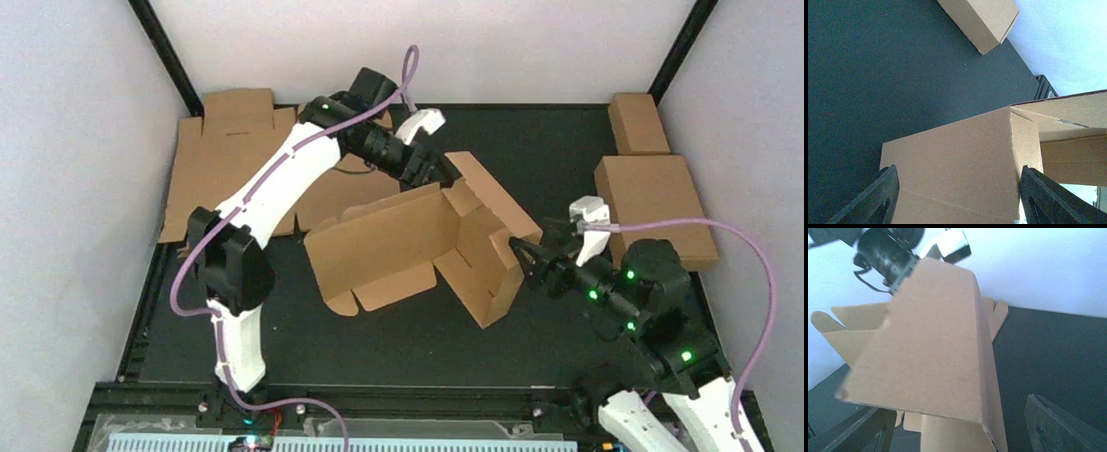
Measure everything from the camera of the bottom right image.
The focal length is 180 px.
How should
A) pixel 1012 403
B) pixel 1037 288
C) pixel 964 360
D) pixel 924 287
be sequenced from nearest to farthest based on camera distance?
pixel 964 360 → pixel 924 287 → pixel 1012 403 → pixel 1037 288

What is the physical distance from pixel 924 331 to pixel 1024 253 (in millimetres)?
586

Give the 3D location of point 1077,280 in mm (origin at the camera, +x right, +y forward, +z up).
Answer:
(360, 533, 177)

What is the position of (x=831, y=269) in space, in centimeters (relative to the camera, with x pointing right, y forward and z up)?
(-46.2, 67.1, 26.5)

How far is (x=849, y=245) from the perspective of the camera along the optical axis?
255 mm

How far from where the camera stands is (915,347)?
0.331ft

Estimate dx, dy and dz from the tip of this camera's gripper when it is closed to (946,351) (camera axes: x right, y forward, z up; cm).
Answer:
(-0.8, 0.9, 2.7)

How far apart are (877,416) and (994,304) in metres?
0.717

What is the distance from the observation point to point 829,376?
68.0 cm

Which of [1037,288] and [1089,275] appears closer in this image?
[1089,275]

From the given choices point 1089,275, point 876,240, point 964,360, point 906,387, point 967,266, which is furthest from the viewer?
point 967,266

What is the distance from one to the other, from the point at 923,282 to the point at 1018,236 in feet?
1.731

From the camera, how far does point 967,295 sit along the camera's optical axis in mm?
160

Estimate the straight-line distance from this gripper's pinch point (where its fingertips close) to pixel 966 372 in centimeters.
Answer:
1.7

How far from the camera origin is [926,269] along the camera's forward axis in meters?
0.179

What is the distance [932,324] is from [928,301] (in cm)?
2.7

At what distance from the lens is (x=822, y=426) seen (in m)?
0.507

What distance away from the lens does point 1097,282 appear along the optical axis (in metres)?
0.508

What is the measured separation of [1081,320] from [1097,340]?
96 millimetres

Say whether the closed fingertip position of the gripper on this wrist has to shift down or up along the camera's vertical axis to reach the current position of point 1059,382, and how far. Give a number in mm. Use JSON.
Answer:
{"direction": "down", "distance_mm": 66}

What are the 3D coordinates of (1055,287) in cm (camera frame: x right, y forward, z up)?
(32.0, 58.4, 17.1)

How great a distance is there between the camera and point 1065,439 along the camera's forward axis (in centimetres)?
6.1

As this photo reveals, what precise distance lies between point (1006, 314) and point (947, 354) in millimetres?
606

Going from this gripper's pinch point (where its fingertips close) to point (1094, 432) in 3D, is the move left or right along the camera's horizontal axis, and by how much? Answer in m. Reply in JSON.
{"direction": "right", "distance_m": 0.040}

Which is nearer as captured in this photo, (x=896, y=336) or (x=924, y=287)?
(x=896, y=336)

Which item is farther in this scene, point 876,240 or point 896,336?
point 876,240

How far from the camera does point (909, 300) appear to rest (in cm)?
13.2
